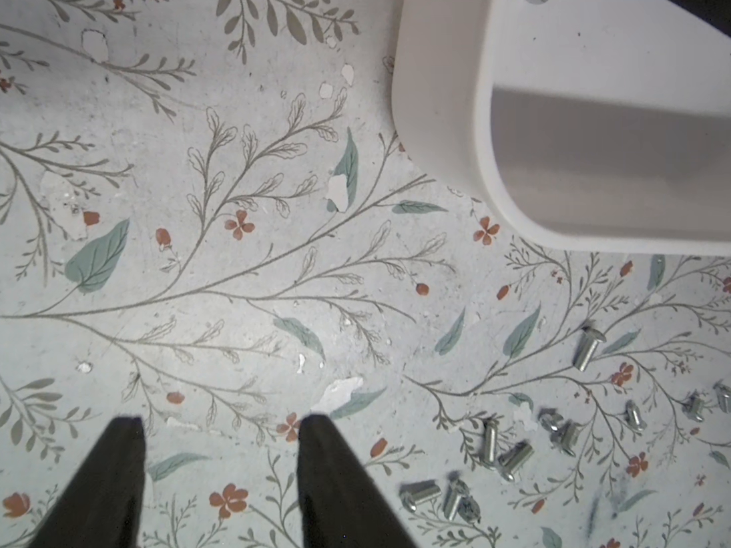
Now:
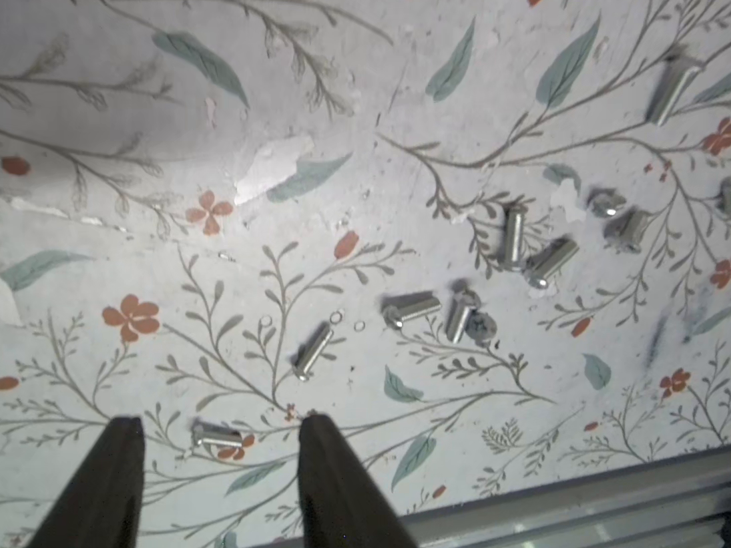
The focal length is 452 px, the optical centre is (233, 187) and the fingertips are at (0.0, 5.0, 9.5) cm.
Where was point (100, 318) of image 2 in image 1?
[207, 501]
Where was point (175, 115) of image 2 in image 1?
[279, 365]
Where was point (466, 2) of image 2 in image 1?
[460, 298]
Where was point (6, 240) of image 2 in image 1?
[157, 446]
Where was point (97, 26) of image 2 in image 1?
[242, 315]
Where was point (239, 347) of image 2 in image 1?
[298, 522]
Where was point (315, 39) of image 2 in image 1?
[369, 320]
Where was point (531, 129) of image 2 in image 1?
[500, 371]
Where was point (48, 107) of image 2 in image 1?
[203, 362]
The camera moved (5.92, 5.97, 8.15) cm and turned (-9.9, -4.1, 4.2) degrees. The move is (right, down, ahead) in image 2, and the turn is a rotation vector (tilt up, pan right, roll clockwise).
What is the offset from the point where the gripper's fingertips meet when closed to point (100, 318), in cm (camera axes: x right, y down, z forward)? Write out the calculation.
In image 1: (207, 501)
Lens distortion: small
Corrected for the turn = (207, 501) rotated by (9.9, 4.1, -4.2) degrees = (259, 397)
Disparity in x = 259 − 100 = 159 px
Pixels from centre = 259 − 233 = 26 px
Depth = (focal length × move right − pixels from centre × move ahead) ÷ disparity = (452 × 5.92 − 26 × 8.15) ÷ 159 = (2675.84 − 211.9) ÷ 159 = 2463.94 ÷ 159 = 15.5 cm
Right of the camera ≈ -4.6 cm
Down from the camera ≈ 4.2 cm
From the fingertips = (right, down, depth) − fingertips = (-4.6, 4.2, 15.5) − (0.0, 5.0, 9.5) = (-4.6, -0.8, 6.0) cm
Between the fingers? no
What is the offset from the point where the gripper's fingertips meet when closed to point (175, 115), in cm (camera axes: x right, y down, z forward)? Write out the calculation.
In image 1: (279, 365)
Lens distortion: small, but non-square pixels can throw off triangulation
Depth ≈ 13.9 cm
Right of the camera = (x − centre x) × depth ÷ focal length = (175 − 233) × 13.9 ÷ 452 = -1.8 cm
Down from the camera = (y − centre y) × depth ÷ focal length = (115 − 187) × 13.9 ÷ 452 = -2.2 cm
From the fingertips = (right, down, depth) − fingertips = (-1.8, -2.2, 13.9) − (0.0, 5.0, 9.5) = (-1.8, -7.2, 4.4) cm
Between the fingers? no
